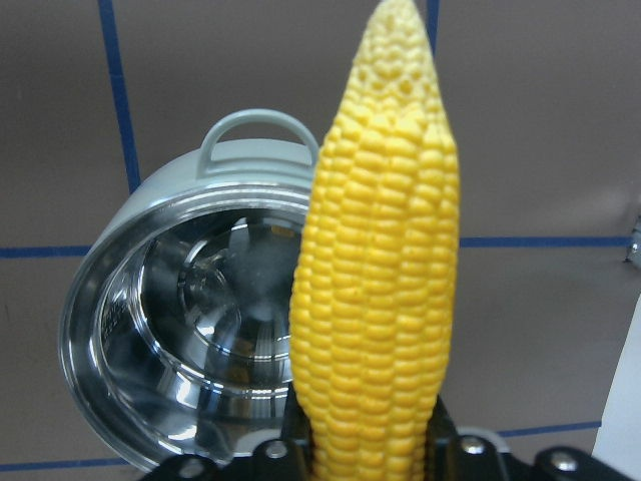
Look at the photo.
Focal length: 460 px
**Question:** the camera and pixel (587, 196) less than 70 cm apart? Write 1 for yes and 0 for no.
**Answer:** 1

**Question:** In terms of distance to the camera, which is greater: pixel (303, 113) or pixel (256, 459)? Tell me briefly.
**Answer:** The more distant is pixel (303, 113).

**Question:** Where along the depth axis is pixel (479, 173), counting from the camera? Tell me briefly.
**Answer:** About 39.5 cm from the camera.

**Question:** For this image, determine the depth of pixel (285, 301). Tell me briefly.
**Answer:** 38.5 cm or so.

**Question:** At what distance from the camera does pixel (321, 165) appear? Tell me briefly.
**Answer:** That's 11.7 cm.

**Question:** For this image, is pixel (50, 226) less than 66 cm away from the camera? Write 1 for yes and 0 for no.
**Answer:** 1

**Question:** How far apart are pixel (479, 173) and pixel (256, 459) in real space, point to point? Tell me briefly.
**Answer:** Looks like 33.9 cm.

